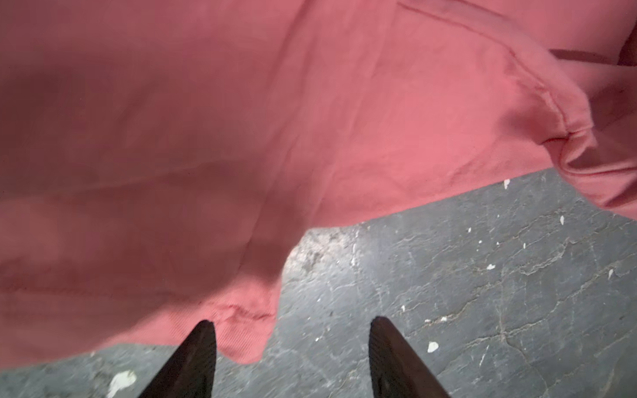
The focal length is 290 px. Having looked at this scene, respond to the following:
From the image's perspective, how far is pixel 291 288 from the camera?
0.137 m

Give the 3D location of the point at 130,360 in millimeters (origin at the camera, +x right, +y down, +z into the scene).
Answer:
(-76, 60, 116)

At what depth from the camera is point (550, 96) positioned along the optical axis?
0.421 ft

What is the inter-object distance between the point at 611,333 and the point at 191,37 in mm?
351

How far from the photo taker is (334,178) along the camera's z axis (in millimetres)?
122

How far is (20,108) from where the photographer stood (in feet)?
0.239

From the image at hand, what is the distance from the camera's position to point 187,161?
0.095 meters

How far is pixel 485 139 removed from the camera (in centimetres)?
14.4

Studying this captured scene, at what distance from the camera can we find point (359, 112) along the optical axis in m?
0.114

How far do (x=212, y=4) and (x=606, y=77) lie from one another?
0.177m

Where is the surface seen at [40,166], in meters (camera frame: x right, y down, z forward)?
(-0.081, -0.009, 0.078)

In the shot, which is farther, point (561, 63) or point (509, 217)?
point (509, 217)

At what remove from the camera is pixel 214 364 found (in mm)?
98

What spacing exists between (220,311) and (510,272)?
17.4 centimetres

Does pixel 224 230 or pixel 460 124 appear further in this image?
pixel 460 124

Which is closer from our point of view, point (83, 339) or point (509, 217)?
point (83, 339)

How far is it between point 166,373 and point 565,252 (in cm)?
24.2
